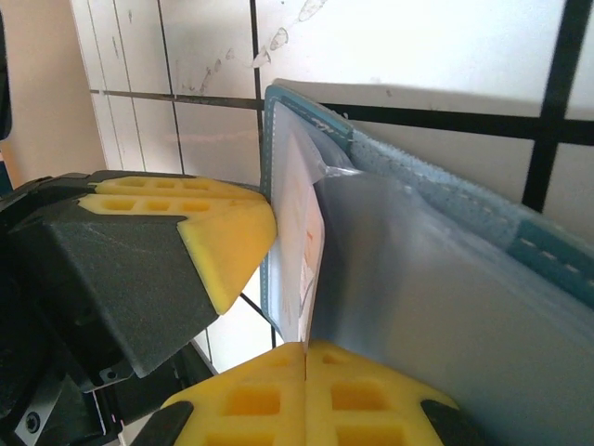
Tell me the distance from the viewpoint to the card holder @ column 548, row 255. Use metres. Somewhere near 0.063 metres.
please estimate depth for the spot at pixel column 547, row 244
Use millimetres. 63 millimetres, roughly.
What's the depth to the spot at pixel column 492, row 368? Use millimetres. Depth: 67 millimetres.
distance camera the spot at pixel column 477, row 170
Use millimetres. Estimated at 75 millimetres.
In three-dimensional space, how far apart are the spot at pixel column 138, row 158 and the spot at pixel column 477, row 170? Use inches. Estimated: 12.2 inches.
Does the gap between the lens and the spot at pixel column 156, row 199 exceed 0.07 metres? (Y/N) Y
